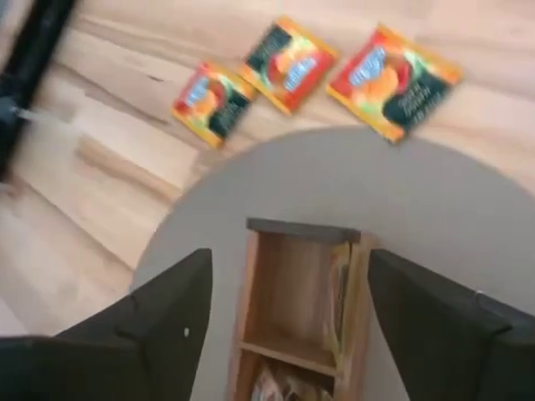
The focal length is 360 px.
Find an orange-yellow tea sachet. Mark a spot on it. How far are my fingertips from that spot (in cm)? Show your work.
Where the fingertips would meet: pixel (295, 264), depth ≈ 10.9 cm
Orange-yellow tea sachet: pixel (395, 79), depth ≈ 26.5 cm
Forward = object depth − fingertip depth = 26.5 − 10.9 = 15.6 cm
Right of the fingertips ≈ 8.9 cm
Down from the fingertips ≈ -11.0 cm
Straight-line distance = √(forward² + right² + down²) = √(15.6² + 8.9² + (-11.0)²) = 21.1 cm
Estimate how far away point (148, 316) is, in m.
0.064
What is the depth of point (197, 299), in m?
0.086
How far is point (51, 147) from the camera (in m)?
0.454
